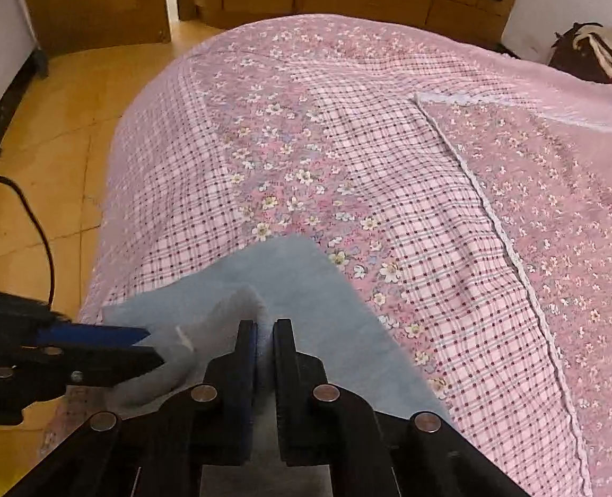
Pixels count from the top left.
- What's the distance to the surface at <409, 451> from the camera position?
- 68 millimetres
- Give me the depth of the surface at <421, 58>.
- 323 millimetres
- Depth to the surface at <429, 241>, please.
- 196 millimetres
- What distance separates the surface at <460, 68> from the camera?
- 331 millimetres
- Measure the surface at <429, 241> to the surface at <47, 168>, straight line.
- 1287 millimetres
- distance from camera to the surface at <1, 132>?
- 951 millimetres
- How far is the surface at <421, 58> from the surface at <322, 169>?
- 233 millimetres
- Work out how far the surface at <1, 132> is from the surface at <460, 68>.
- 1736 millimetres
